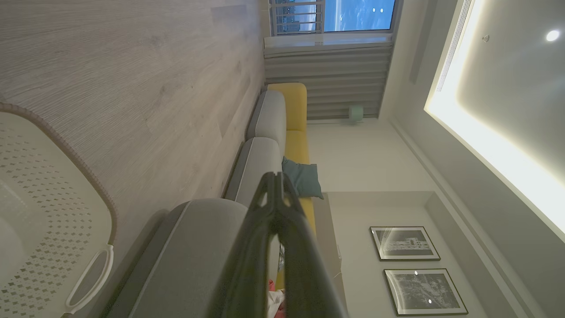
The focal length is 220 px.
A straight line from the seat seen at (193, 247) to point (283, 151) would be 170 centimetres long.
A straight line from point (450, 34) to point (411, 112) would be 126 centimetres long.
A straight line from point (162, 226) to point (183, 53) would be 74 centimetres long.
